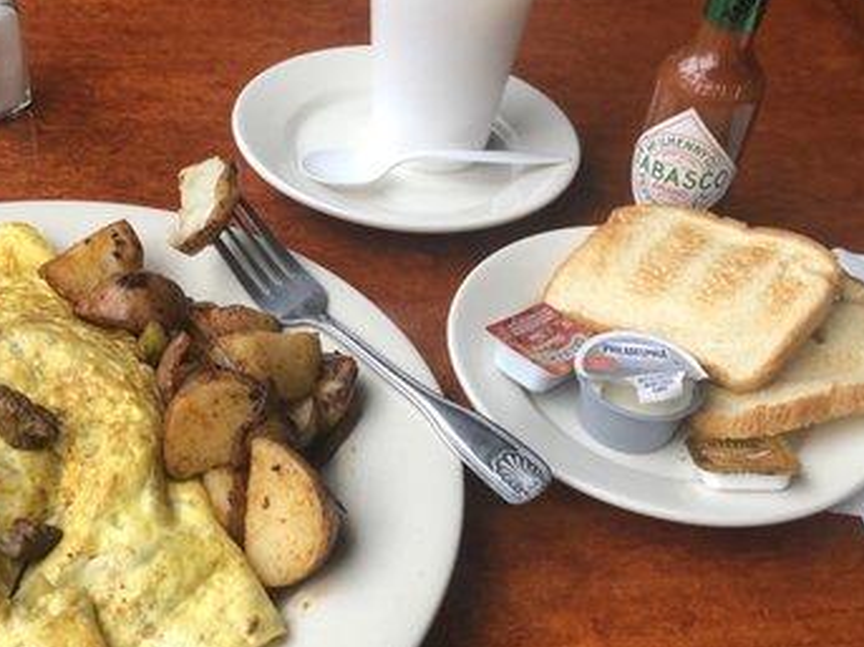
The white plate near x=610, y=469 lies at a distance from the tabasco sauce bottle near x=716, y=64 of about 7.4 in.
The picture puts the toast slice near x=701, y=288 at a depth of 24.3 in.
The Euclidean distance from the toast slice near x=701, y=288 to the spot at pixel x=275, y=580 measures 8.8 in.
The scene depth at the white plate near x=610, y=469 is 21.5 in.
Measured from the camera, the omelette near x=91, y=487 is 20.4 in away.
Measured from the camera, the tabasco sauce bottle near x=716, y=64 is 24.8 in away.
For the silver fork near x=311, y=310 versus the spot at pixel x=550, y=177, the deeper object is the spot at pixel x=550, y=177.
